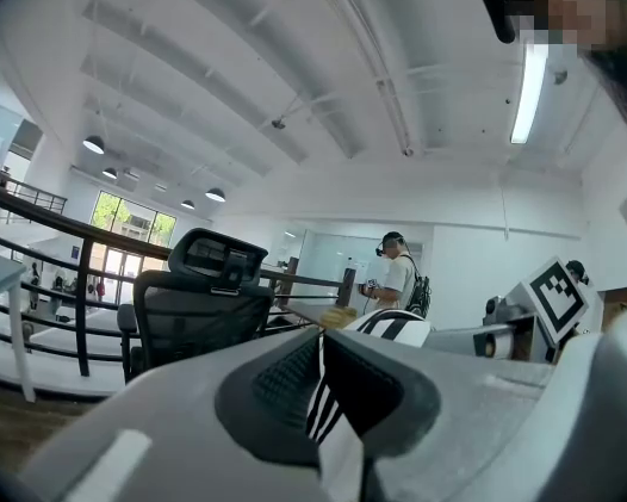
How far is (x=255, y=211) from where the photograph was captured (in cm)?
491.4

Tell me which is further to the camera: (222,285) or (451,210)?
(451,210)

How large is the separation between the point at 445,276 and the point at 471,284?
1.281 ft

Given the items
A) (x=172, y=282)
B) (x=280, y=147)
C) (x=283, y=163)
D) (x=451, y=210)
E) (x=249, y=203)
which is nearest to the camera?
(x=172, y=282)

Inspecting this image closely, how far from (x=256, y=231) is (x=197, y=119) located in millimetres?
3167

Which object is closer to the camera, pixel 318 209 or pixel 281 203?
pixel 318 209

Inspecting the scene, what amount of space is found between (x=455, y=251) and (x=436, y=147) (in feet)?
5.780

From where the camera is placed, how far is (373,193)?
3024mm

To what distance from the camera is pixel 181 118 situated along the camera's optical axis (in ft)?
9.507

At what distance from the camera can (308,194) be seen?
391.9 cm

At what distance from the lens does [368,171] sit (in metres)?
3.148

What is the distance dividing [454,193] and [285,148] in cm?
343.9

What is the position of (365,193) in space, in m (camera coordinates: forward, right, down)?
(3.120, 0.951, -1.049)

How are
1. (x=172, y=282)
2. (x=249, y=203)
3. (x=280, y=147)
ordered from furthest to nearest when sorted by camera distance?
(x=249, y=203) > (x=280, y=147) > (x=172, y=282)

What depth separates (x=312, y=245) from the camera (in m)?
5.547

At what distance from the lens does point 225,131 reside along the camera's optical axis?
3.330 meters

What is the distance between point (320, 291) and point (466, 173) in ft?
12.033

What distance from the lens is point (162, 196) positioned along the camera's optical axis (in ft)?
17.327

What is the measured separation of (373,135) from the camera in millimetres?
2742

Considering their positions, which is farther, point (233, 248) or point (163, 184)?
point (163, 184)

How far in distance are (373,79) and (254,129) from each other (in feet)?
8.531

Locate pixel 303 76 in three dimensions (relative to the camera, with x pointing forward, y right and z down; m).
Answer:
(1.945, -0.173, -2.505)

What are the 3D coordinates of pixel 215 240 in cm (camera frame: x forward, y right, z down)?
(51.9, -30.3, -3.0)
